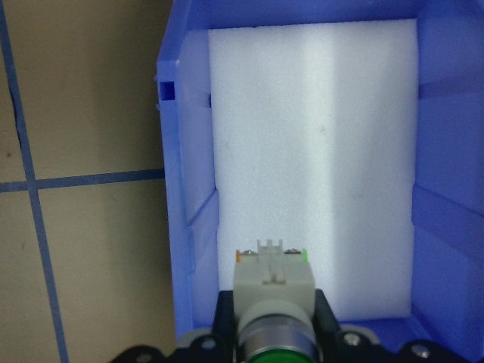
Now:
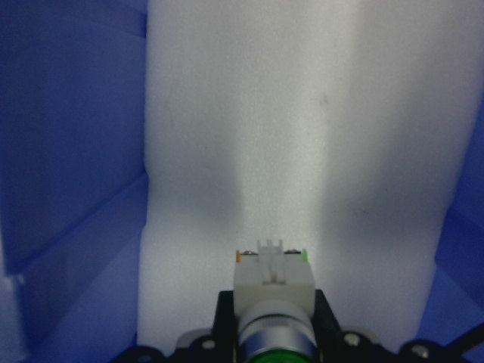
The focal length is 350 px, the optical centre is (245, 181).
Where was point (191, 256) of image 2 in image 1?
[251, 242]
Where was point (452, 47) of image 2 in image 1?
[393, 88]
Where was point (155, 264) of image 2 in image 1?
[227, 251]
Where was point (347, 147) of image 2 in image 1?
[341, 155]
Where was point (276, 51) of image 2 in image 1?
[289, 105]
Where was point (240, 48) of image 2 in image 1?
[268, 106]
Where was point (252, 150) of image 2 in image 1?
[282, 165]
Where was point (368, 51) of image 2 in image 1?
[344, 97]
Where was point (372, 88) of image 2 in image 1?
[350, 118]
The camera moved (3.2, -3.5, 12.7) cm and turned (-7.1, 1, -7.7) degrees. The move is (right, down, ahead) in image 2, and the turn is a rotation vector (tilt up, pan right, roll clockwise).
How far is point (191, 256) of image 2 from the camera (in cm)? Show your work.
Match in image 1: (251, 242)
Lens distortion: small
Without the rotation = (251, 242) rotated by (7.1, -1, 7.7) degrees = (240, 198)
Disparity in y = 198 - 256 = -58 px
Pixels from centre = 198 - 181 = 17 px
Depth = (focal length * move down - pixels from centre * move ahead) / disparity = (350 * (-3.5) - 17 * 12.7) / (-58) = (-1225 - 215.9) / (-58) = -1440.9 / (-58) = 24.8 cm
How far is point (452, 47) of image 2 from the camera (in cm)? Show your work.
Match in image 1: (393, 88)
Lens distortion: small
Without the rotation = (393, 88) rotated by (7.1, -1, 7.7) degrees = (406, 62)
Disparity in x = 406 - 452 = -46 px
Pixels from centre = 406 - 245 = 161 px
Depth = (focal length * move right - pixels from centre * move ahead) / disparity = (350 * 3.2 - 161 * 12.7) / (-46) = (1120 - 2044.7) / (-46) = -924.7 / (-46) = 20.1 cm
